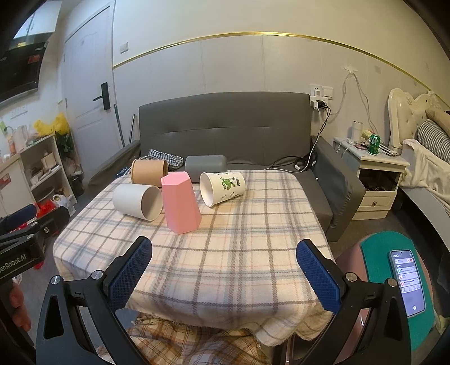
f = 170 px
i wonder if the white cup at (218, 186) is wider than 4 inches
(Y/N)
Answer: N.
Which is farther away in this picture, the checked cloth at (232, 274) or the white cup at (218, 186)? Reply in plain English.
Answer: It's the white cup.
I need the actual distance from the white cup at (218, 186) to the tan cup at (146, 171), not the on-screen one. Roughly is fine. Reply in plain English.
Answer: The distance is about 8 inches.
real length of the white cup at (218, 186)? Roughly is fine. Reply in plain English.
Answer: around 4 inches
